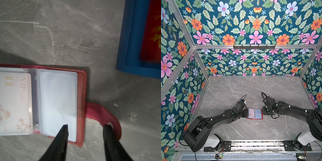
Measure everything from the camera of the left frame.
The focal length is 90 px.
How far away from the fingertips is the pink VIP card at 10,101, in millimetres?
Distance is 105 millimeters.
